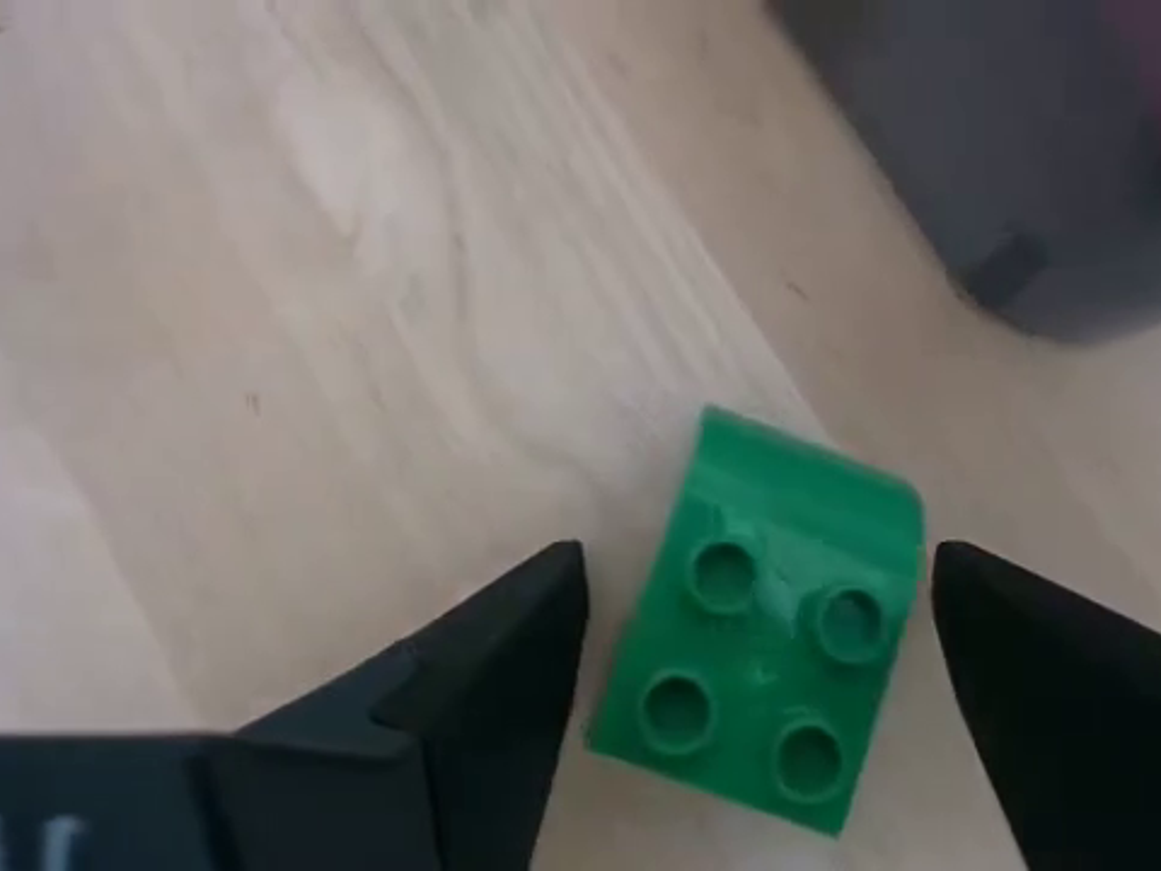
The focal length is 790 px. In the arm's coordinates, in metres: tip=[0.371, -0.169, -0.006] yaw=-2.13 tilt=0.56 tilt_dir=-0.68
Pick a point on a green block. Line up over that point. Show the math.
Green block: at (760, 623)
Spot straight below the gripper: (755, 574)
Gap right in the picture ≈ -0.003 m
Gap up in the picture ≈ -0.006 m
Picture right, in the arm's axes = (cos(yaw), sin(yaw)) = (cos(-2.13), sin(-2.13)) = (-0.531, -0.848)
Picture up, in the arm's axes = (-sin(yaw), cos(yaw)) = (0.848, -0.531)
Move = gap right * picture right + gap up * picture up = -0.003 * (-0.531, -0.848) + (-0.006) * (0.848, -0.531) = (-0.003, 0.006) m
New position = tip + move = (0.371, -0.169) + (-0.003, 0.006) = (0.368, -0.163) m
Length of the move = sqrt((-0.003)^2 + 0.006^2) = 0.007 m
Lined up before moving (within 0.02 m)? 0.007 < 0.02, so yes
